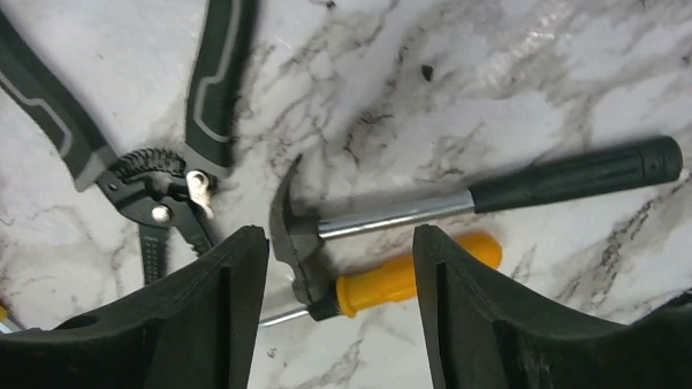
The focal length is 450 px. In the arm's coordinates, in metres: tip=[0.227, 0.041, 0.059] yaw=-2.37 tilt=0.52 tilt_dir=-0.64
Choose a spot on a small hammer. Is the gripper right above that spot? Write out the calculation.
Small hammer: pixel (651, 161)
Spot straight below the gripper: (354, 184)
Gap right in the image ≈ 0.116 m
Gap up in the image ≈ 0.014 m
Image right, in the arm's axes = (cos(yaw), sin(yaw)) = (cos(-2.37), sin(-2.37)) = (-0.717, -0.697)
Image up, in the arm's axes = (-sin(yaw), cos(yaw)) = (0.697, -0.717)
Move = gap right × image right + gap up × image up = 0.116 × (-0.717, -0.697) + 0.014 × (0.697, -0.717) = (-0.073, -0.091) m
Target = tip + move = (0.227, 0.041) + (-0.073, -0.091) = (0.154, -0.050) m
Length of the move = √((-0.073)² + (-0.091)²) = 0.117 m
Lined up (within 0.02 m)? 0.117 ≥ 0.02, so no
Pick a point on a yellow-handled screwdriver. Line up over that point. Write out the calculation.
Yellow-handled screwdriver: pixel (387, 284)
Spot straight below the gripper: (354, 184)
Gap right in the image ≈ 0.014 m
Gap up in the image ≈ -0.043 m
Image right, in the arm's axes = (cos(yaw), sin(yaw)) = (cos(-2.37), sin(-2.37)) = (-0.717, -0.697)
Image up, in the arm's axes = (-sin(yaw), cos(yaw)) = (0.697, -0.717)
Move = gap right × image right + gap up × image up = 0.014 × (-0.717, -0.697) + (-0.043) × (0.697, -0.717) = (-0.040, 0.021) m
Target = tip + move = (0.227, 0.041) + (-0.040, 0.021) = (0.187, 0.062) m
Length of the move = √((-0.040)² + 0.021²) = 0.045 m
Lined up before moving (within 0.02 m)? 0.045 ≥ 0.02, so no
